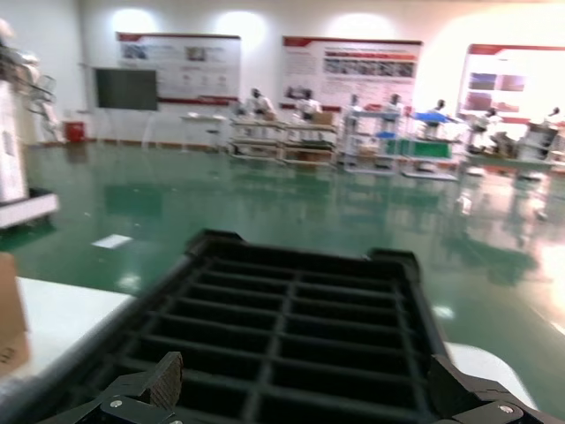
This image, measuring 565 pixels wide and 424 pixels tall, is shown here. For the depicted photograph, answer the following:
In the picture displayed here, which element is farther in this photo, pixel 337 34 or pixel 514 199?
pixel 337 34

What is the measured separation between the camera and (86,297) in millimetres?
650

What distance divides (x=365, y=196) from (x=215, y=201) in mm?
1819

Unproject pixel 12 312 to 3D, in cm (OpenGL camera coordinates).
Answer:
(-36.3, -13.1, -45.7)

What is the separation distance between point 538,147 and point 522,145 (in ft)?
0.70

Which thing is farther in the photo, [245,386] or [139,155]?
[139,155]

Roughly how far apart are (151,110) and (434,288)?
5774mm

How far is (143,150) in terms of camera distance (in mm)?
6442

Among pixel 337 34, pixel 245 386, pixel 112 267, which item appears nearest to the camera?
pixel 245 386

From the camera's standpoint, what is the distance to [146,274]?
2.27 meters

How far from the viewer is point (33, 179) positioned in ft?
13.91

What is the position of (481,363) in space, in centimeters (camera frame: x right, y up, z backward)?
(27.9, -21.1, -48.5)

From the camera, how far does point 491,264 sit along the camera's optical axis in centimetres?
265.8

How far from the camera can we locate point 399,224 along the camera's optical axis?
3.40 m

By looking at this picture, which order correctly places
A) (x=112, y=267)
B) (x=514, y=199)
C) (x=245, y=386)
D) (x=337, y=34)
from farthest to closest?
(x=337, y=34)
(x=514, y=199)
(x=112, y=267)
(x=245, y=386)

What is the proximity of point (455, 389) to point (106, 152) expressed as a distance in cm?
680.3

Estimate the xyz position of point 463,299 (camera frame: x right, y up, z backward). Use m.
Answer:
(1.122, -0.532, -2.159)

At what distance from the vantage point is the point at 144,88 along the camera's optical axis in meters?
6.20

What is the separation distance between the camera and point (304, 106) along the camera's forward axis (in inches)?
223.70

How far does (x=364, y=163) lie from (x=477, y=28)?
2.68 meters

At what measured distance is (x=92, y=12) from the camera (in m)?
6.22

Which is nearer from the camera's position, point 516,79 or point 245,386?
point 245,386

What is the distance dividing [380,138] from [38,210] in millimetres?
4449
